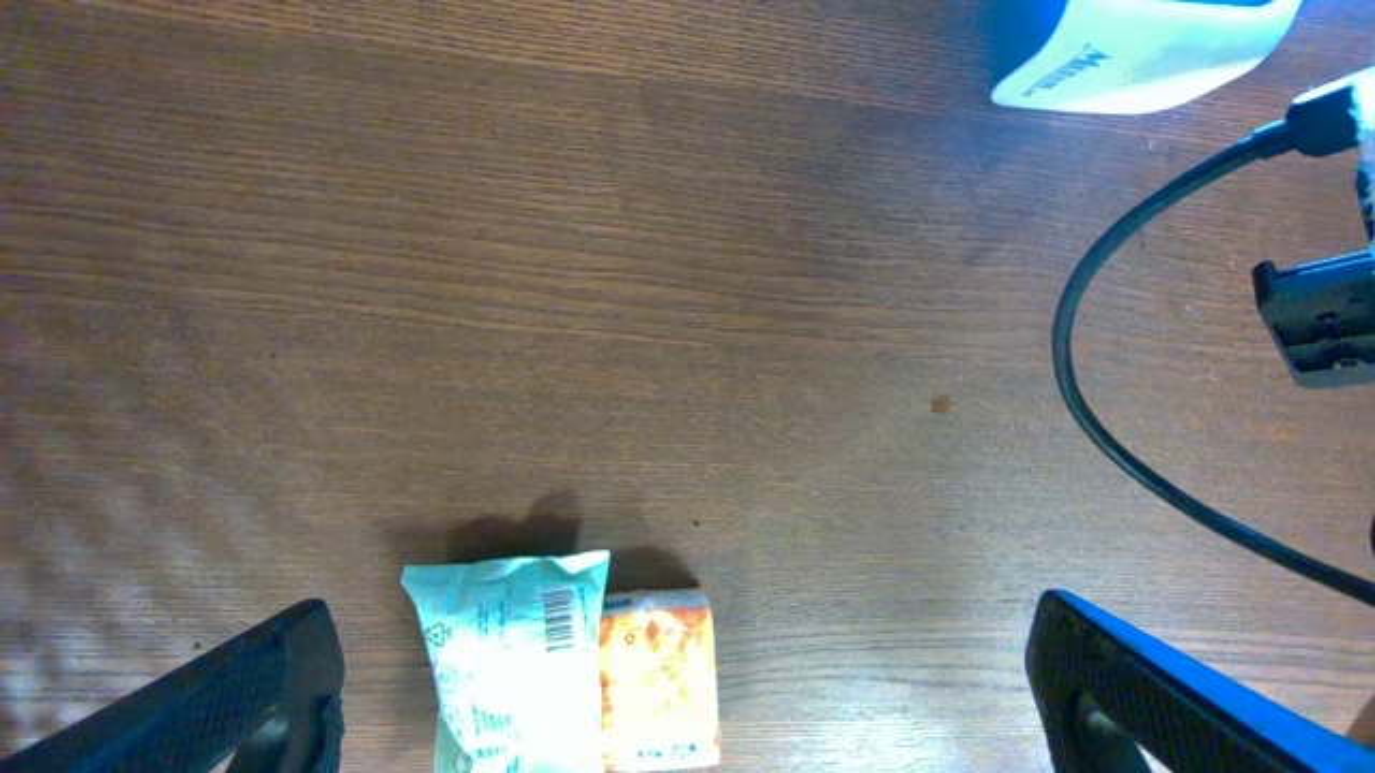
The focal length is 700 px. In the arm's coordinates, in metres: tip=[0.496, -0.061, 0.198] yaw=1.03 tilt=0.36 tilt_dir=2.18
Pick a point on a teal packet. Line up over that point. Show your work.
Teal packet: pixel (508, 610)
Going straight down, the gripper lands at: (616, 403)
Gap right in the image ≈ -0.044 m
Gap up in the image ≈ -0.077 m
Image right, in the arm's axes = (cos(yaw), sin(yaw)) = (cos(1.03), sin(1.03)) = (0.515, 0.857)
Image up, in the arm's axes = (-sin(yaw), cos(yaw)) = (-0.857, 0.515)
Move = gap right × image right + gap up × image up = -0.044 × (0.515, 0.857) + (-0.077) × (-0.857, 0.515) = (0.043, -0.077) m
Goal = tip + move = (0.496, -0.061) + (0.043, -0.077) = (0.539, -0.138) m
Distance to move = √(0.043² + (-0.077)²) = 0.088 m
Lined up before the move (within 0.02 m)? 0.088 ≥ 0.02, so no
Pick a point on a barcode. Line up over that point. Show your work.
Barcode: pixel (561, 593)
Going straight down, the gripper lands at: (616, 403)
Gap right in the image ≈ -0.023 m
Gap up in the image ≈ -0.072 m
Image right, in the arm's axes = (cos(yaw), sin(yaw)) = (cos(1.03), sin(1.03)) = (0.515, 0.857)
Image up, in the arm's axes = (-sin(yaw), cos(yaw)) = (-0.857, 0.515)
Move = gap right × image right + gap up × image up = -0.023 × (0.515, 0.857) + (-0.072) × (-0.857, 0.515) = (0.050, -0.057) m
Goal = tip + move = (0.496, -0.061) + (0.050, -0.057) = (0.546, -0.118) m
Distance to move = √(0.050² + (-0.057)²) = 0.076 m
Lined up before the move (within 0.02 m)? 0.076 ≥ 0.02, so no
